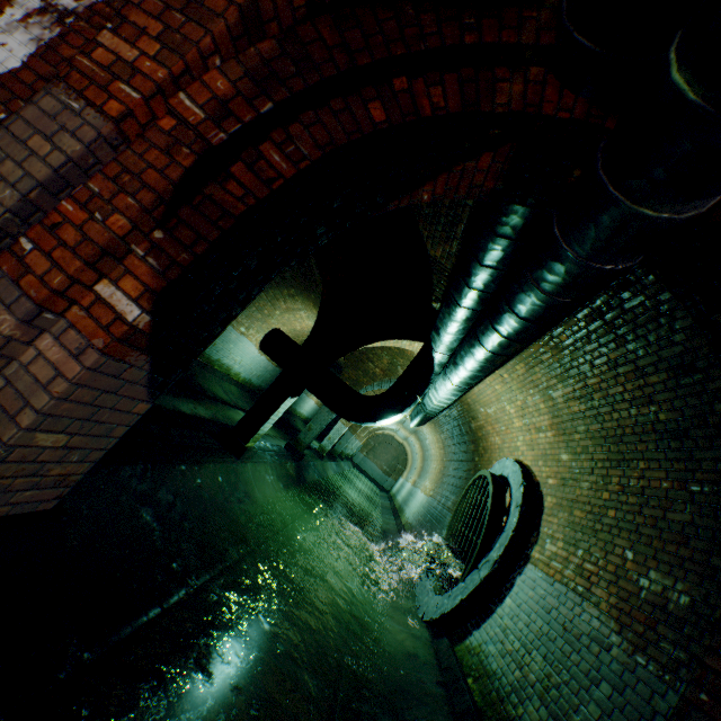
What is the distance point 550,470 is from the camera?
229 inches

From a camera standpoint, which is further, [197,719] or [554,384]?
[554,384]

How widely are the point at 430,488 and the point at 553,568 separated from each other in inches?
454

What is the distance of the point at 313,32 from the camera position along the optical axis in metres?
1.96

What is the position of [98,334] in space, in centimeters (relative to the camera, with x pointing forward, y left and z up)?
(175, 127, 13)

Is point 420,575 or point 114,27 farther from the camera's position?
point 420,575

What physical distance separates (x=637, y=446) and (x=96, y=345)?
4.92 meters

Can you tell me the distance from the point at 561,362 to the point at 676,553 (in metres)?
2.52

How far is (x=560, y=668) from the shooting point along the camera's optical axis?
136 inches

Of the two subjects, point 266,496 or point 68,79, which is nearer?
point 68,79

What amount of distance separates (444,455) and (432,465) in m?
3.35

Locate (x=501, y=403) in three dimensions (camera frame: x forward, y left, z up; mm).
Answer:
(7633, -2993, -918)

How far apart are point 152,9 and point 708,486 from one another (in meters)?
5.08

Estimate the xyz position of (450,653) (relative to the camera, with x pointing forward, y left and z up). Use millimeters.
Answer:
(5113, -1270, -4163)

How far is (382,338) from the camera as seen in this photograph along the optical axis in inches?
298

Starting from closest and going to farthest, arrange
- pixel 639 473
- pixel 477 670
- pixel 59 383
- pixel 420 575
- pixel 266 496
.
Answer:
pixel 59 383 → pixel 639 473 → pixel 477 670 → pixel 266 496 → pixel 420 575

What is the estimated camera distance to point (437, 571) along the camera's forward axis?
746 cm

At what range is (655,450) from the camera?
3670mm

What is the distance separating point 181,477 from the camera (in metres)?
4.35

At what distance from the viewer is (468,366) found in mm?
5105

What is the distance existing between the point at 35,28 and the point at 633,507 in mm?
6325

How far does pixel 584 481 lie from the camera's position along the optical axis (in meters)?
4.83

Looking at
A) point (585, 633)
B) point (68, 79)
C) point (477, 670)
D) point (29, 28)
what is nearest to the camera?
point (68, 79)
